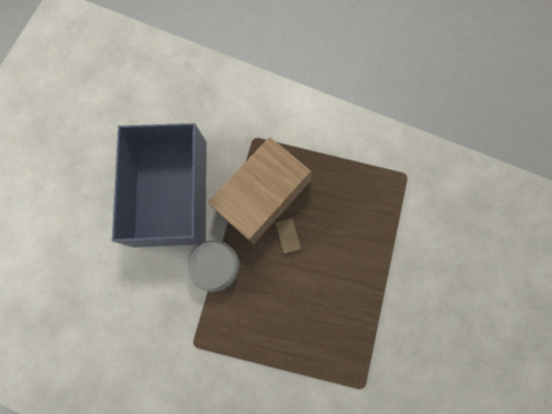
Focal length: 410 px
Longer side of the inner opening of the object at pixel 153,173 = 18.7 centimetres
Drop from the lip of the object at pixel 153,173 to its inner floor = 8.1 centimetres
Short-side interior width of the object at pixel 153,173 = 12.1 centimetres
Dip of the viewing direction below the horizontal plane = 77°
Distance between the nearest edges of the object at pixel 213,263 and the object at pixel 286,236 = 7.9 centimetres
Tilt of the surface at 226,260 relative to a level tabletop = 0°
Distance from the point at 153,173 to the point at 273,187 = 23.7 centimetres
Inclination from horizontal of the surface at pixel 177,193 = 0°
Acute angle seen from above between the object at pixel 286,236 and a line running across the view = 75°
